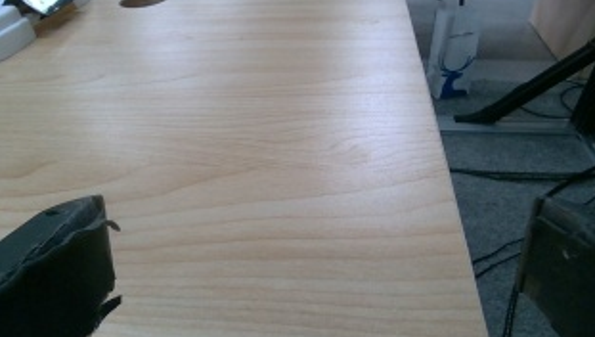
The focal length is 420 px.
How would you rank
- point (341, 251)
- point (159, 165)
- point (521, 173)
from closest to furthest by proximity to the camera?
point (341, 251) < point (159, 165) < point (521, 173)

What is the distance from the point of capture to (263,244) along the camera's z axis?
16.0cm

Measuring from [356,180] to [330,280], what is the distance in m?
0.054

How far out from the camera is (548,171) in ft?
3.356

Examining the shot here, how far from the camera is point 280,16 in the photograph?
35.4 centimetres

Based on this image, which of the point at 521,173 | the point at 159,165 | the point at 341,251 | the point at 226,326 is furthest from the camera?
the point at 521,173

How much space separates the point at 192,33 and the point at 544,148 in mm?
1042

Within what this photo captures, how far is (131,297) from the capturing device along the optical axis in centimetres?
14.3

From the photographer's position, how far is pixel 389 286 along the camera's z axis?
0.143 metres

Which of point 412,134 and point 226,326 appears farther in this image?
point 412,134

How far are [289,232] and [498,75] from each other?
138.5cm

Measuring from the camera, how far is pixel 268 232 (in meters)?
0.165

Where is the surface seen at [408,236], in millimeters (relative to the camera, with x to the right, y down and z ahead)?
(42, 26, 160)

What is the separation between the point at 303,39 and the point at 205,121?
0.121 metres

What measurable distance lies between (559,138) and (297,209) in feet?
3.847

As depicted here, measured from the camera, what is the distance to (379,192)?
180 millimetres

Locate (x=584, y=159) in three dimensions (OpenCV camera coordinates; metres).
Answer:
(0.709, -0.020, 1.054)

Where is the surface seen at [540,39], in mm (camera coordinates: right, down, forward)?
(867, -461, 1534)

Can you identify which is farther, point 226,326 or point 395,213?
point 395,213

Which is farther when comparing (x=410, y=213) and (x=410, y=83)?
(x=410, y=83)

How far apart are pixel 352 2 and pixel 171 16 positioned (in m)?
0.161

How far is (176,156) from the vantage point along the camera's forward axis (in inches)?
8.19

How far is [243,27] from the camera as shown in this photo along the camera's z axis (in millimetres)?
338
